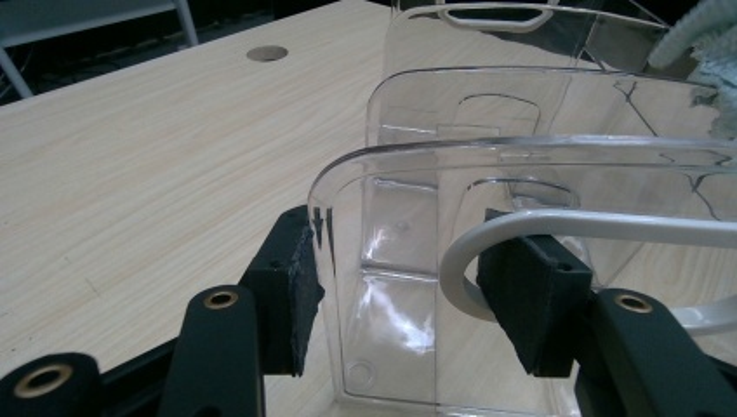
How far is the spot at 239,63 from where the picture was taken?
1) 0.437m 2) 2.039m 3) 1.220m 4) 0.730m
1
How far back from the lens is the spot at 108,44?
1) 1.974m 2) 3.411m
1
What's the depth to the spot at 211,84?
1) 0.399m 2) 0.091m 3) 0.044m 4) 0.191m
1
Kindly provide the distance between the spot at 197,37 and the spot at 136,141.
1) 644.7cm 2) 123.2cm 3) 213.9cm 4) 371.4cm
3
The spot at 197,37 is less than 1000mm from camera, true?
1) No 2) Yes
1
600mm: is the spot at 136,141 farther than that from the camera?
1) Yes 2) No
2
